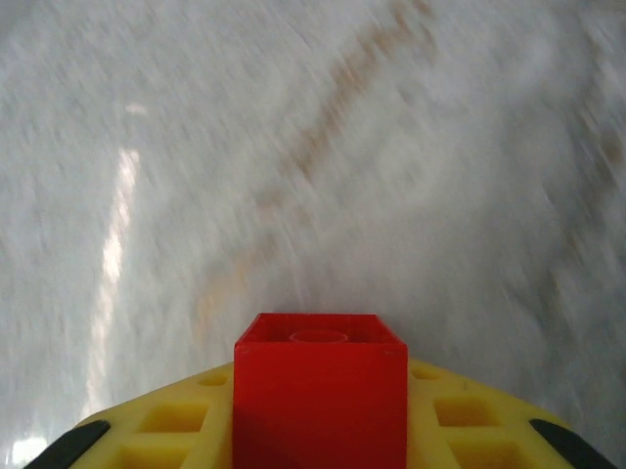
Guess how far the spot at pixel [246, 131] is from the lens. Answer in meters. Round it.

0.11 m, roughly.

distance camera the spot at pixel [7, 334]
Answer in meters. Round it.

It's about 0.10 m away.

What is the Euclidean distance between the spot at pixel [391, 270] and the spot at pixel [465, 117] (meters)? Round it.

Roughly 0.05 m.

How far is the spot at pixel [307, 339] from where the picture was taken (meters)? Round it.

Close to 0.09 m.

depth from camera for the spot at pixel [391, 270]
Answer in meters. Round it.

Somewhere near 0.11 m.

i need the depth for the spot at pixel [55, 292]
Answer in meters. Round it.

0.10 m.

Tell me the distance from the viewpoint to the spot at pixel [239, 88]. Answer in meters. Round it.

0.11 m or so.

